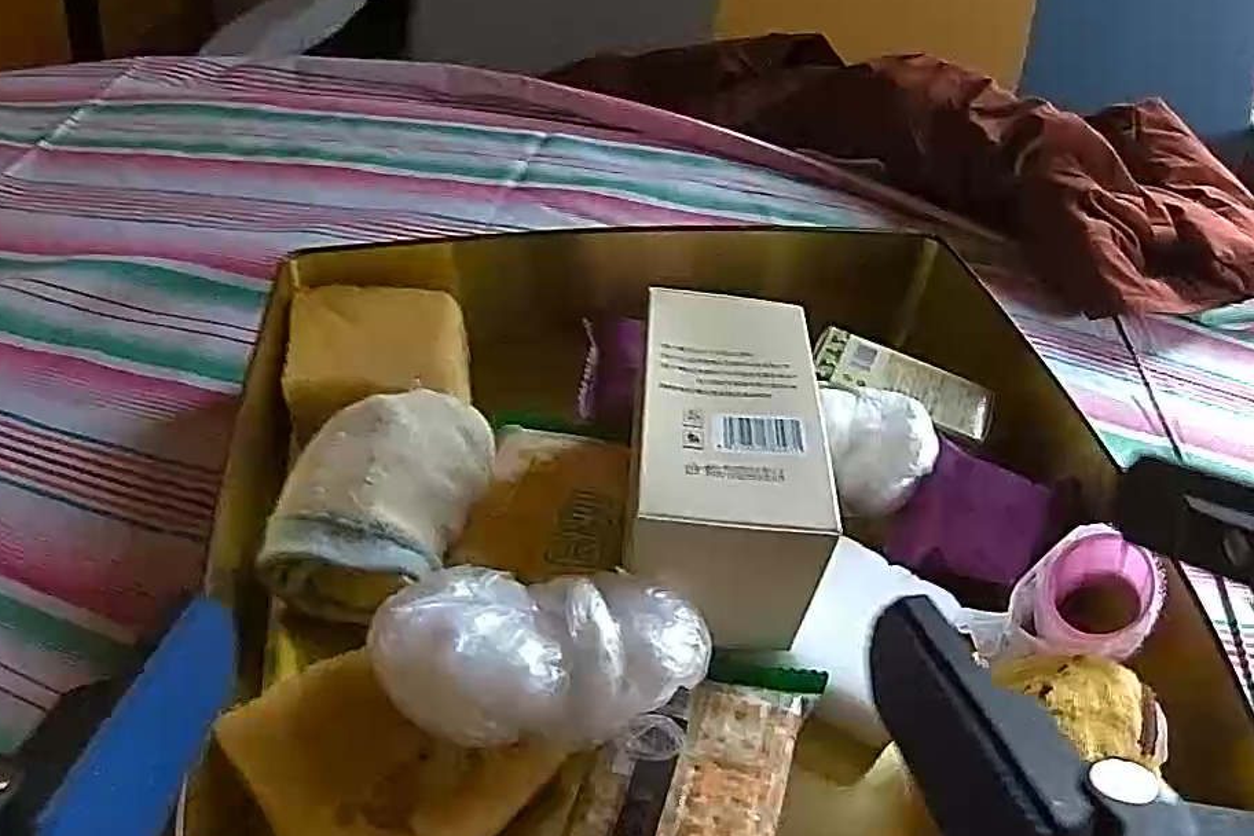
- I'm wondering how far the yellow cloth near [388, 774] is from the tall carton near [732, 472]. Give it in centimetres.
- Roughly 11.1 centimetres.
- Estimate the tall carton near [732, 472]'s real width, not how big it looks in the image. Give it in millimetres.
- I'd estimate 51 millimetres.
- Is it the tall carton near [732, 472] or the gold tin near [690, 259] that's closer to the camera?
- That would be the tall carton.
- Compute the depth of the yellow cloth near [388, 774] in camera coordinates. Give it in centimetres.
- 17.8 centimetres or so.
